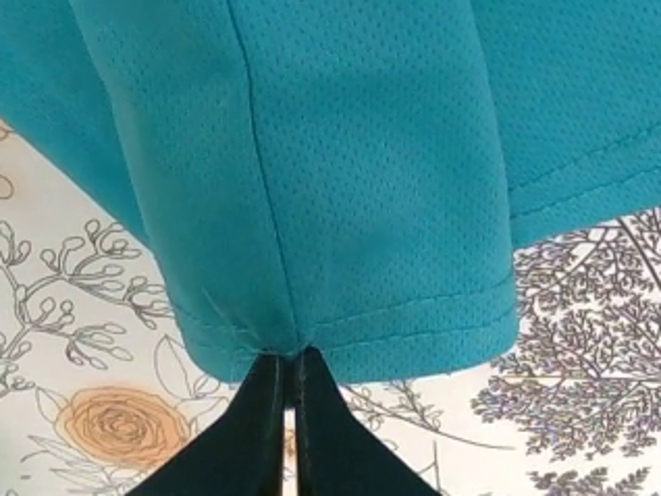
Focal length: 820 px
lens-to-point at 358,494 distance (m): 0.082
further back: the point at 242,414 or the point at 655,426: point at 655,426
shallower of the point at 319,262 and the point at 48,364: point at 319,262
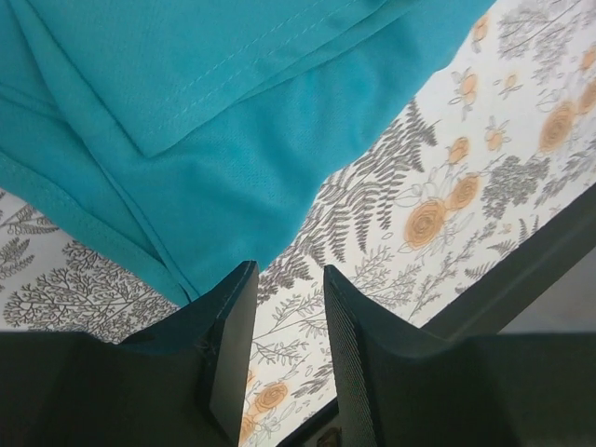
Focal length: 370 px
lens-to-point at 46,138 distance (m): 0.134
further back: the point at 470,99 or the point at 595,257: point at 595,257
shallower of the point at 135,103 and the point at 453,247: point at 135,103
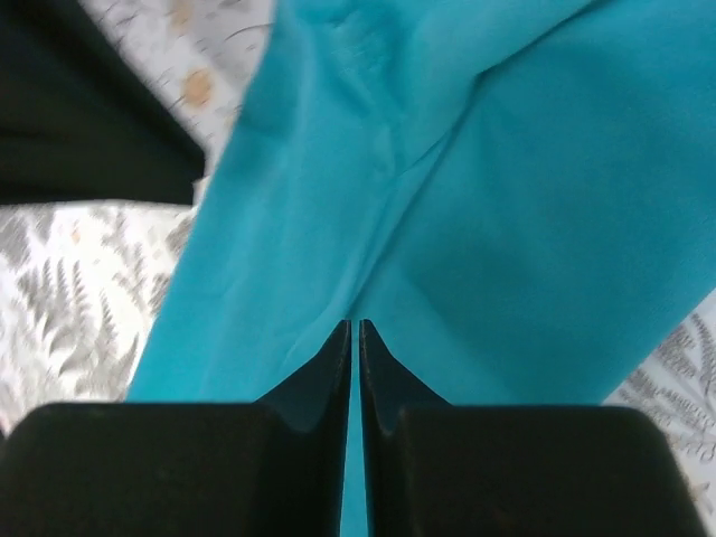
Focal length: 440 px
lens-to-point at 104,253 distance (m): 0.283
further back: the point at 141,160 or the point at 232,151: point at 232,151
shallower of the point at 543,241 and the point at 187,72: point at 543,241
